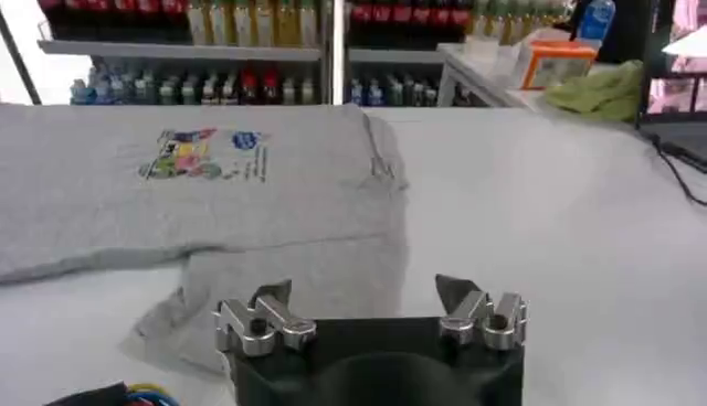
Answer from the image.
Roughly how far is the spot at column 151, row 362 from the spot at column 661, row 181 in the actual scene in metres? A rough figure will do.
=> 0.64
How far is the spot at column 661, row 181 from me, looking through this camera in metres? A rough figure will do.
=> 0.51
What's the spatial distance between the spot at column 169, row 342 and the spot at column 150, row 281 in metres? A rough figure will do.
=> 0.07
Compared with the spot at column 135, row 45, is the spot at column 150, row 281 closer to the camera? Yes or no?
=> Yes.
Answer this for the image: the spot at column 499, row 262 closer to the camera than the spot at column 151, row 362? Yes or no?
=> No.
